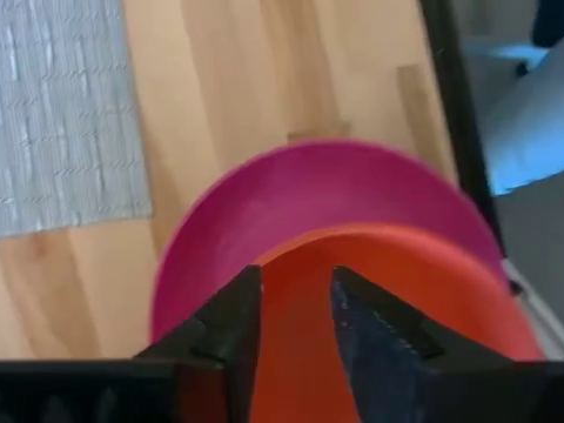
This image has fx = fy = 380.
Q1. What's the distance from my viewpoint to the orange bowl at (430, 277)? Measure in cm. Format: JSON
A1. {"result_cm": 21.9}

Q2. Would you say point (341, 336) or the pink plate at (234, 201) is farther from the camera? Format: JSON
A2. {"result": "pink plate at (234, 201)"}

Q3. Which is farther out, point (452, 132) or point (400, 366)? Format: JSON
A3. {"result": "point (452, 132)"}

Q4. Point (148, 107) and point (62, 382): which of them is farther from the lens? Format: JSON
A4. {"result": "point (148, 107)"}

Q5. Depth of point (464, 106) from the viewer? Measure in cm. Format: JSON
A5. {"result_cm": 23.7}

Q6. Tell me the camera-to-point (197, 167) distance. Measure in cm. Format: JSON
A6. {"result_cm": 21.6}

